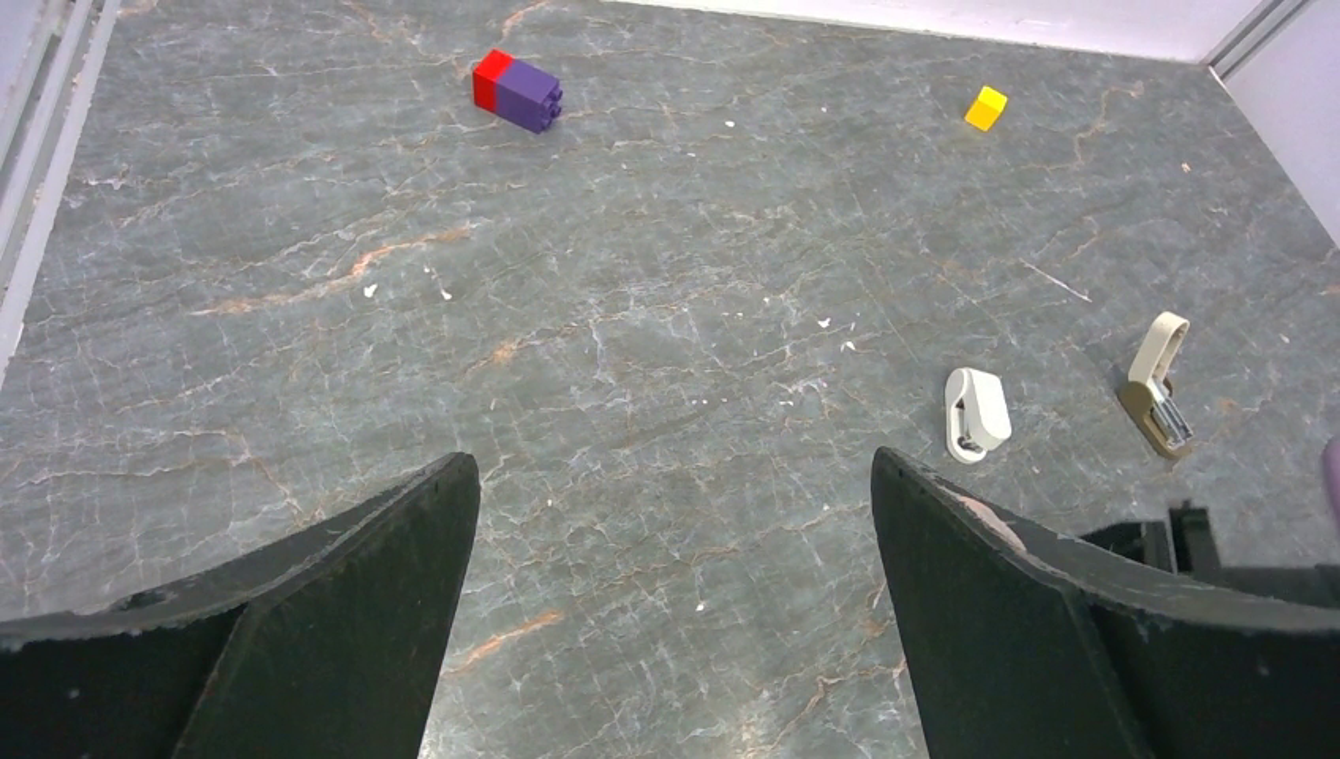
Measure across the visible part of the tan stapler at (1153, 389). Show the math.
Real size ≈ 9.5 cm
Edges: (1151, 327), (1156, 450)
Size in pixels = √((1156 − 1151)² + (450 − 327)²) = 123 px
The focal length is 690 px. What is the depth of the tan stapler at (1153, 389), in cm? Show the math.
Distance from the camera = focal length × real size ÷ size in pixels = 690 × 9.5 ÷ 123 = 53.3 cm
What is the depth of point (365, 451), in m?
0.39
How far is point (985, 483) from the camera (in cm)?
47.2
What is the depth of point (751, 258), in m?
0.52
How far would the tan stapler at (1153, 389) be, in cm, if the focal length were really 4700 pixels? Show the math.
Distance from the camera = focal length × real size ÷ size in pixels = 4700 × 9.5 ÷ 123 = 363.0 cm
